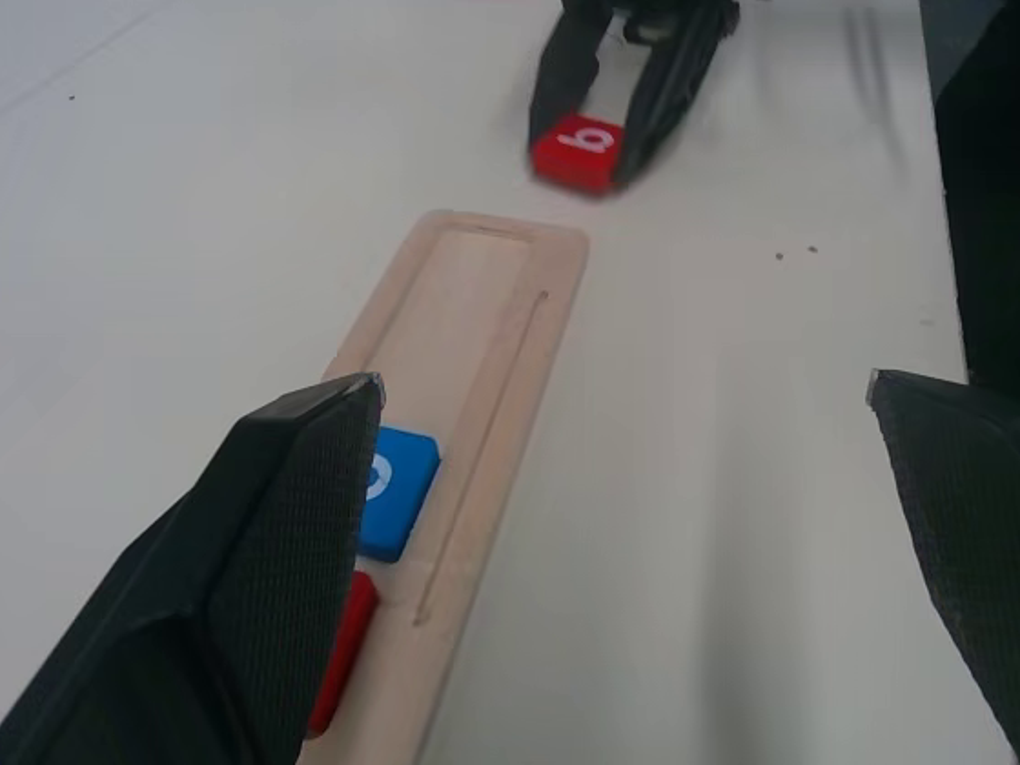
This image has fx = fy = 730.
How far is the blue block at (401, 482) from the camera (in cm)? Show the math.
Actual size ≈ 3.2 cm
Endpoints: (386, 559), (411, 433)
Size in the image = √((411 − 386)² + (559 − 433)²) = 128 px
Depth = focal length × actual size ÷ size in the image = 730 × 3.2 ÷ 128 = 18.2 cm
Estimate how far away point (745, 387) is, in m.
0.203
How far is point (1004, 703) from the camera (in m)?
0.074
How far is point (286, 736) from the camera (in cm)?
7.1
